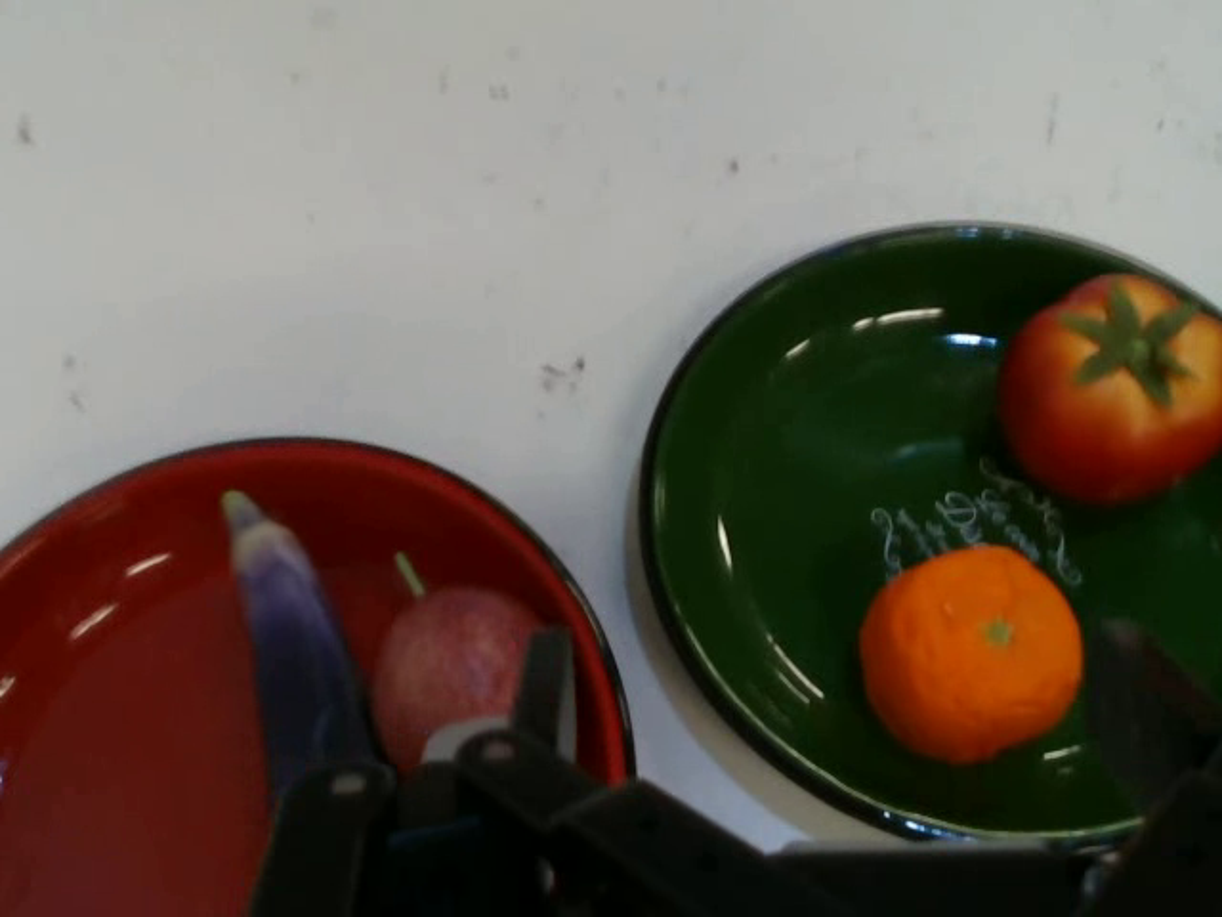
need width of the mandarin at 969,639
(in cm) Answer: 6.5 cm.
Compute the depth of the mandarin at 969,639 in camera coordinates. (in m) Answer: 0.334 m.
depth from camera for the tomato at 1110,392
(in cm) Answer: 36.0 cm.
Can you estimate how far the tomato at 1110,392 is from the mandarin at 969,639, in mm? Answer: 93 mm.
